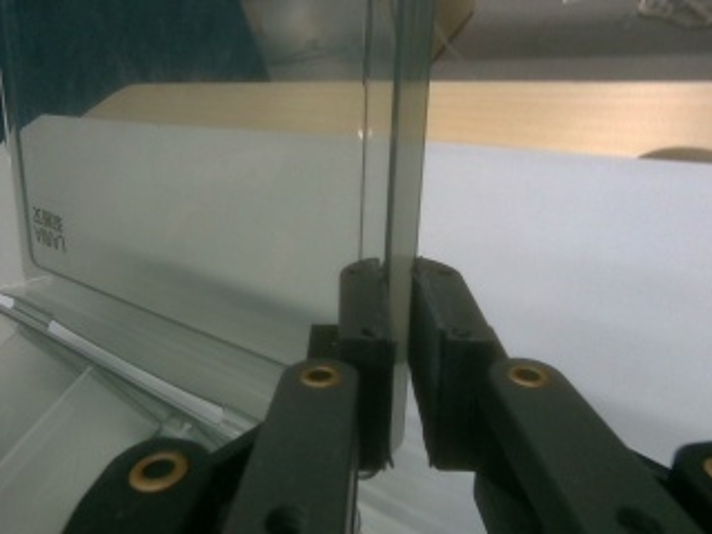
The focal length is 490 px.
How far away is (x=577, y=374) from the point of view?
150 mm

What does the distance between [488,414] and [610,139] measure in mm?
231

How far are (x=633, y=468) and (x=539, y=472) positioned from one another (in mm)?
10

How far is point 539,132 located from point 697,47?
1534 mm

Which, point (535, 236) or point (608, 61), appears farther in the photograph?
point (608, 61)

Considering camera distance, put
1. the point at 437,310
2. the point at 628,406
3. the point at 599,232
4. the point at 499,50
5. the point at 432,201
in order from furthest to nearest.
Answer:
the point at 499,50, the point at 432,201, the point at 599,232, the point at 628,406, the point at 437,310

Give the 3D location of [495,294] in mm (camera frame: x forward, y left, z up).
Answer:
(178, -51, -10)

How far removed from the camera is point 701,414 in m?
0.133

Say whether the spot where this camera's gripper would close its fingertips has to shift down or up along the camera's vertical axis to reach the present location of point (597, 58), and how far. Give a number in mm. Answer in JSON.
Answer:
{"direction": "up", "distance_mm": 654}

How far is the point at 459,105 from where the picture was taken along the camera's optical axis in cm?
31.2

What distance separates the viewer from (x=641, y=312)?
158mm

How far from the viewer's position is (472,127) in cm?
29.1

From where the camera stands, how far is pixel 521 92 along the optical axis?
302 millimetres

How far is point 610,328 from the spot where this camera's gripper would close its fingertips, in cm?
8.8

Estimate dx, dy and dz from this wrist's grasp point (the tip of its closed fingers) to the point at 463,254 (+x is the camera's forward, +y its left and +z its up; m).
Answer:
(0.084, -0.036, 0.011)

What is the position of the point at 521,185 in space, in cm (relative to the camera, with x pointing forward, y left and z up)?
(21.3, -7.3, 3.6)

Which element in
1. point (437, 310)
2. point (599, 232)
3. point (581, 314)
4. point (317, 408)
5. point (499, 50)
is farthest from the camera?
point (499, 50)

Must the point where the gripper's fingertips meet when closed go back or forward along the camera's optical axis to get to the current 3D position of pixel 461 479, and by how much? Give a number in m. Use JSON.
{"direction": "forward", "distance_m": 0.027}

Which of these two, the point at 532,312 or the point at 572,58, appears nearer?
the point at 532,312

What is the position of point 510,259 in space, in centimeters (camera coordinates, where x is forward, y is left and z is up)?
(18.8, -6.0, 0.3)

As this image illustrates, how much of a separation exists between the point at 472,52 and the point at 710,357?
184.1cm

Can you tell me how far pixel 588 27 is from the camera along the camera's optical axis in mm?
1646

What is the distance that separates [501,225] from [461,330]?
0.436 feet

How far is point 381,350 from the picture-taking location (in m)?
0.077

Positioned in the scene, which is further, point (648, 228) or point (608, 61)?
point (608, 61)

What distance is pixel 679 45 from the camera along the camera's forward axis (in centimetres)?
142.3
